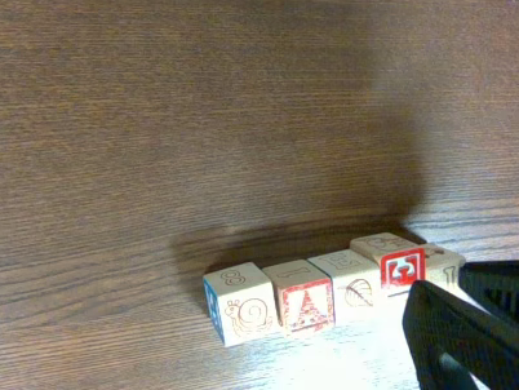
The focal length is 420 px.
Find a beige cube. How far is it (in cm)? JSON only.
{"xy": [236, 286], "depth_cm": 22.2}
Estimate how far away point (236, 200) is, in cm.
24.3
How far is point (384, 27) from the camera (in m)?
0.26
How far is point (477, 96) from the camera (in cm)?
27.7
